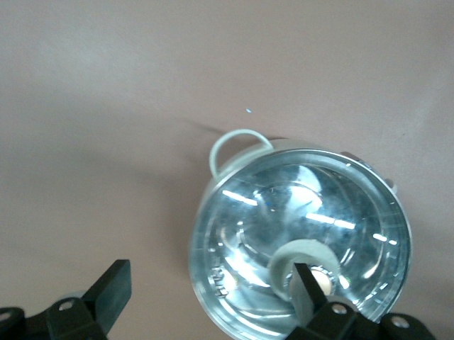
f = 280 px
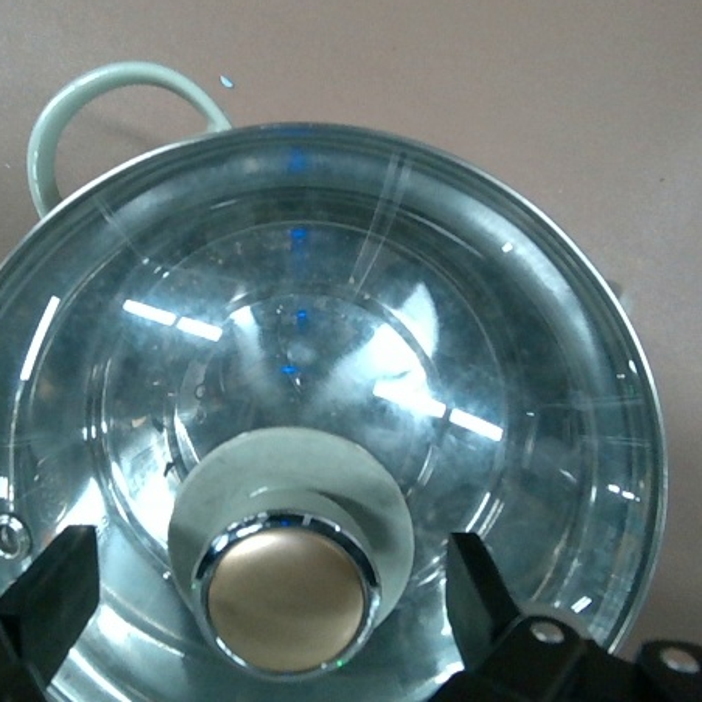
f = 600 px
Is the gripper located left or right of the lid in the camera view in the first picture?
left
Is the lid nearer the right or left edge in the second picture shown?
left
